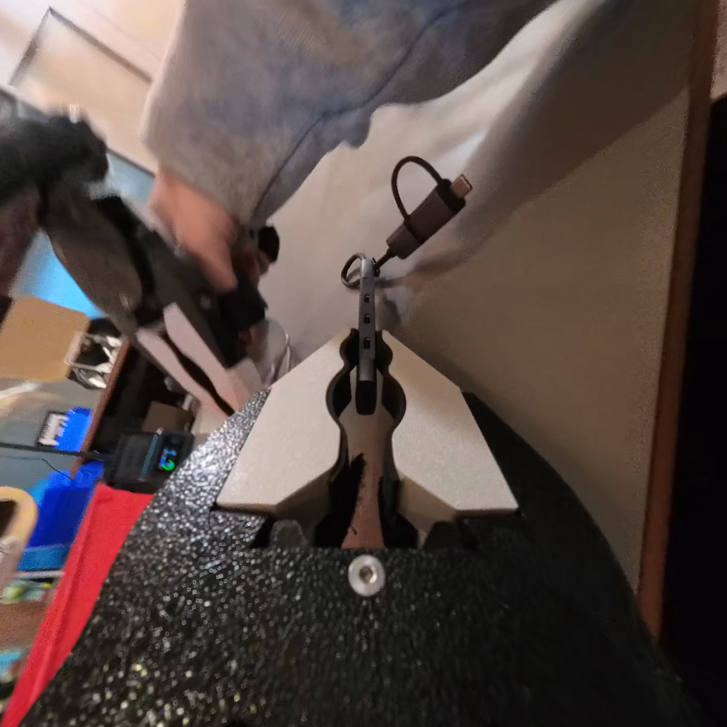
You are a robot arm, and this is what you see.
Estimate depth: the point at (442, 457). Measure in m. ~0.074 m
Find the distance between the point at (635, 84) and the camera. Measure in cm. ~11.4 cm
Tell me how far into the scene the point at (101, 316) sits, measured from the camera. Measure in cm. ~301.6 cm
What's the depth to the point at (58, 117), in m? ~0.134 m
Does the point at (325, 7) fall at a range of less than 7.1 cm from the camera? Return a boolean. False
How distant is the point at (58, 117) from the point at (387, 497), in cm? ~20.8 cm
